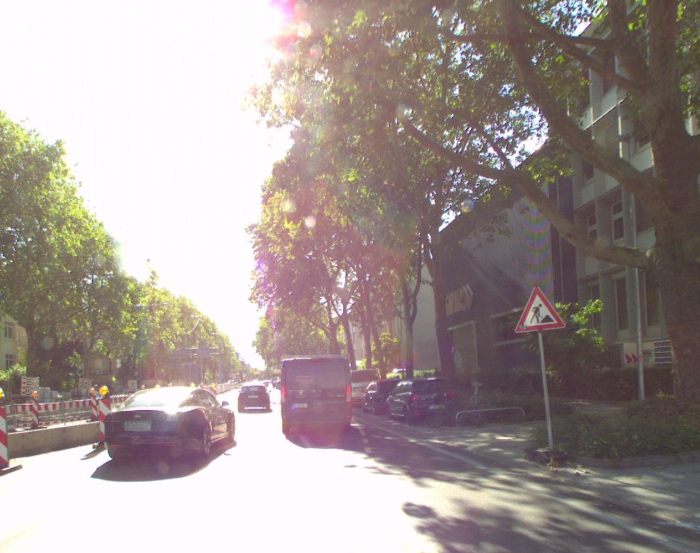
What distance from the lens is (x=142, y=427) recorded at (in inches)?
354

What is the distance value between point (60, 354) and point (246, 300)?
2307cm

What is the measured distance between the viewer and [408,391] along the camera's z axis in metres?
17.4

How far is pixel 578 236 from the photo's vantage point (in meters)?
12.4

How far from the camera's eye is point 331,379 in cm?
1456

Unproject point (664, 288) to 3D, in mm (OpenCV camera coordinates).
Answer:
(5568, 327, 10593)

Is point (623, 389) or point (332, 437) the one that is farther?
point (623, 389)

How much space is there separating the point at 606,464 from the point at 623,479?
88 centimetres

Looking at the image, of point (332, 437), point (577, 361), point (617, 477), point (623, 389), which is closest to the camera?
point (617, 477)

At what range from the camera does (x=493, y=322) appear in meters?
18.0

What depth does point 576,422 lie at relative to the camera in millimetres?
10067

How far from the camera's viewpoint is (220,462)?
30.9ft

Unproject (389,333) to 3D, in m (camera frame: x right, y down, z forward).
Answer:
(4.33, 6.82, 64.09)

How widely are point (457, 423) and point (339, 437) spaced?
3.48 meters

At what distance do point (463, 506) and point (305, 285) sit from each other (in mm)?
29118

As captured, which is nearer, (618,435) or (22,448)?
(618,435)

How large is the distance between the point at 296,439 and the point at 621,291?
19219mm

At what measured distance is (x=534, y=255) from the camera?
30.5 meters

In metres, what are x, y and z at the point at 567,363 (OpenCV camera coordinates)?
(8.59, 3.58, 22.55)

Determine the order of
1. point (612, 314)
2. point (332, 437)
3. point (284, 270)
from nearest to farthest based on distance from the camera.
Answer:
point (332, 437)
point (612, 314)
point (284, 270)

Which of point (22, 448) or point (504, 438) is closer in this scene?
point (22, 448)

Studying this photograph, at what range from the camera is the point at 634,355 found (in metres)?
20.3

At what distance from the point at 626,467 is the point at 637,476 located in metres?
0.61
